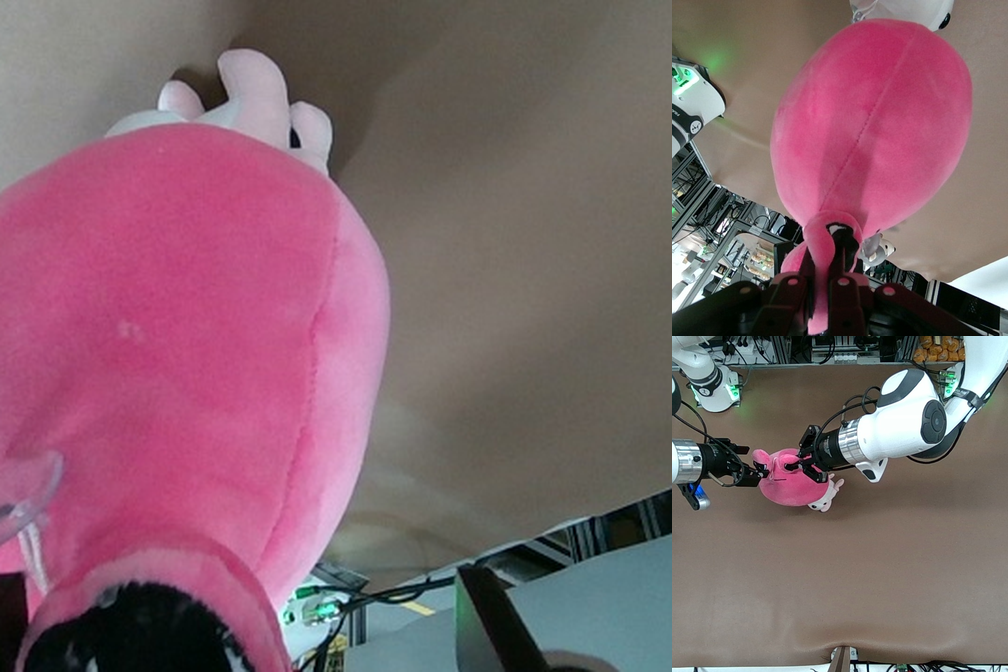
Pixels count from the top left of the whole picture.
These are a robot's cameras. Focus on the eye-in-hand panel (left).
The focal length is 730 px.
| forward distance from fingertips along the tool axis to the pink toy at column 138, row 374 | 1.5cm. |
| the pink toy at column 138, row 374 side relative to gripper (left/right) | Left. |
